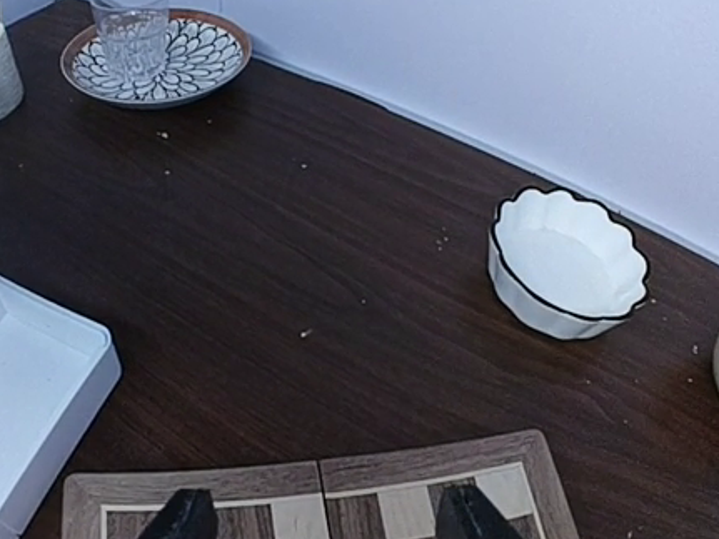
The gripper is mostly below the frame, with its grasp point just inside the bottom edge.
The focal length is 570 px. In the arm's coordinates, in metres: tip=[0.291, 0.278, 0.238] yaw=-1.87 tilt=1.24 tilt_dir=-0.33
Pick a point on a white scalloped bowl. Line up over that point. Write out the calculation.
White scalloped bowl: at (568, 269)
Spot straight below the gripper: below the image
Offset right in the image ≈ 0.227 m
Offset up in the image ≈ 0.264 m
Image right, in the arm's axes = (cos(yaw), sin(yaw)) = (cos(-1.87), sin(-1.87)) = (-0.295, -0.956)
Image up, in the arm's axes = (-sin(yaw), cos(yaw)) = (0.956, -0.295)
Move = offset right · image right + offset up · image up = 0.227 · (-0.295, -0.956) + 0.264 · (0.956, -0.295) = (0.185, -0.295) m
New position = tip + move = (0.291, 0.278) + (0.185, -0.295) = (0.476, -0.017) m
Distance to move = √(0.185² + (-0.295)²) = 0.348 m
Lined up already (within 0.02 m)? 0.348 ≥ 0.02, so no
